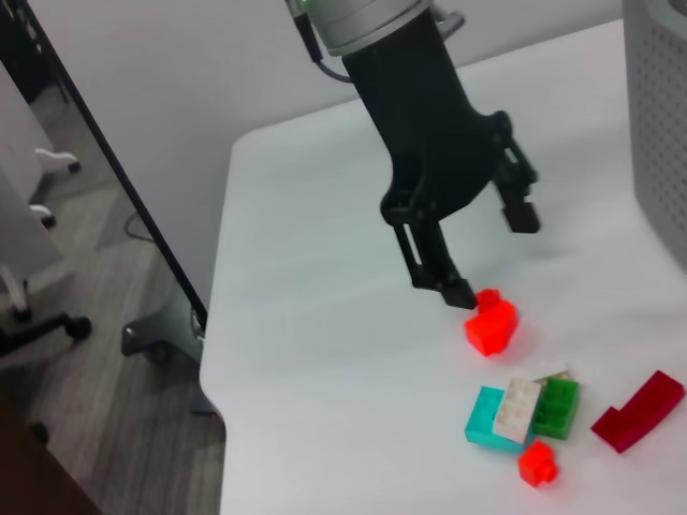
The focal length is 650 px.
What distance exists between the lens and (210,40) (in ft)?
2.220

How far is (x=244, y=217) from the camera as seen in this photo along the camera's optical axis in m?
0.596

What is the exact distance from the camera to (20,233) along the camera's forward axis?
2.067m

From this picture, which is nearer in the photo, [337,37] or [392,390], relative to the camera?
[337,37]

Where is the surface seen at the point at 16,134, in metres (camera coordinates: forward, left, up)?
(2.706, 1.373, 0.523)

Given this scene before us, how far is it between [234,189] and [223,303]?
170mm

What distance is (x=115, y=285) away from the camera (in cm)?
209.0

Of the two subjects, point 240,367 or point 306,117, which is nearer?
point 240,367

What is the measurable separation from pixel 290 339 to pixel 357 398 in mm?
80

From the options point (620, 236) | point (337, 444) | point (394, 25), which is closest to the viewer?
point (394, 25)

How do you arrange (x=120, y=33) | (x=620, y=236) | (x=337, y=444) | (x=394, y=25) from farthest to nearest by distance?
1. (x=120, y=33)
2. (x=620, y=236)
3. (x=337, y=444)
4. (x=394, y=25)

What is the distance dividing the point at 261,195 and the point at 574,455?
1.267 feet

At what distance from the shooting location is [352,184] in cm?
58.3

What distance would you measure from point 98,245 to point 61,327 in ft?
1.381

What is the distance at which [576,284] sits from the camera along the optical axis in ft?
1.348

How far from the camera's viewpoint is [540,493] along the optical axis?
0.315m

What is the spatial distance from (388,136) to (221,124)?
43.4 centimetres

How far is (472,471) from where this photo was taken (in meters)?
0.335

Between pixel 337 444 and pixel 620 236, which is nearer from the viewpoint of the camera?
pixel 337 444

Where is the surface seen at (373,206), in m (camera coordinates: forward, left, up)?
(0.547, -0.019, 0.046)

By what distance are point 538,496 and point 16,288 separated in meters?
2.102

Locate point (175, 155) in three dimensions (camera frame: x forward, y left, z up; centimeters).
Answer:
(76.1, 20.3, 12.4)

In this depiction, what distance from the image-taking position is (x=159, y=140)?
74.8cm
